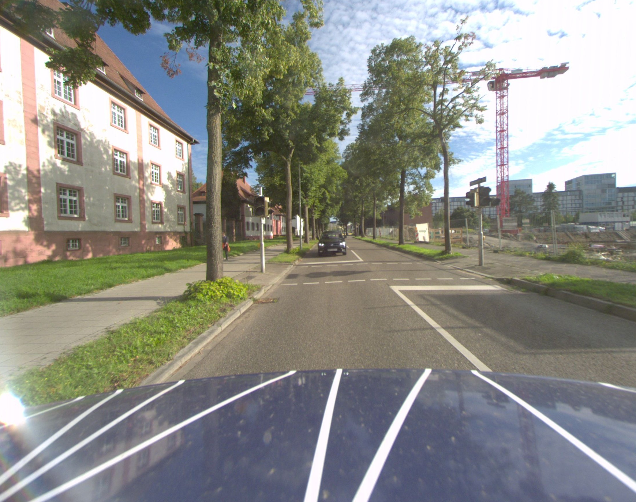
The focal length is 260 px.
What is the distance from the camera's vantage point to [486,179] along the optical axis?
9012 mm

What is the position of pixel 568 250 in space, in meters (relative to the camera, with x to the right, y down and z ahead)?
(9.49, -0.01, 9.13)

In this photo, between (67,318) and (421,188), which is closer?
(67,318)

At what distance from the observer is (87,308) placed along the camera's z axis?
20.6 feet

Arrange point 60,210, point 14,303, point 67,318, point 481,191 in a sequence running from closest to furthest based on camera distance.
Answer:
point 67,318 → point 14,303 → point 481,191 → point 60,210

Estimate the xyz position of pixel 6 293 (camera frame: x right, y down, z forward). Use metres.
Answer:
(-7.61, 1.02, 7.26)

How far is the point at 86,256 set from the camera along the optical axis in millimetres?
17232

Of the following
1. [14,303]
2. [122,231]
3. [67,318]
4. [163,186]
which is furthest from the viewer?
[163,186]

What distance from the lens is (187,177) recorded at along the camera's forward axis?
93.8 feet

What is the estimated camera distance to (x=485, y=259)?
1170 centimetres

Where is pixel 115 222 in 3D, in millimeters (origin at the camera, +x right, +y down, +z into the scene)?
(-13787, -2019, 19381)

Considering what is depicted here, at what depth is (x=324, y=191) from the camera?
145 ft

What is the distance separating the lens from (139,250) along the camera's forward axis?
2163 centimetres

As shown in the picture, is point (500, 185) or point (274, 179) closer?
point (274, 179)

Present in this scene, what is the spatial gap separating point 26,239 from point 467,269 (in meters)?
20.5

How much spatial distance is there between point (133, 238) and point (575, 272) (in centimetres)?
2572

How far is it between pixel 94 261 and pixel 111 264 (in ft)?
9.41

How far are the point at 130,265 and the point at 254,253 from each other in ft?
27.9

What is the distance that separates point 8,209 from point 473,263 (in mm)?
21296

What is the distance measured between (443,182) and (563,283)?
7.35 metres

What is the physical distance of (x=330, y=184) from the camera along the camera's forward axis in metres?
36.3

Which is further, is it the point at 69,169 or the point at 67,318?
the point at 69,169

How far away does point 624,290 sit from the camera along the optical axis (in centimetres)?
550
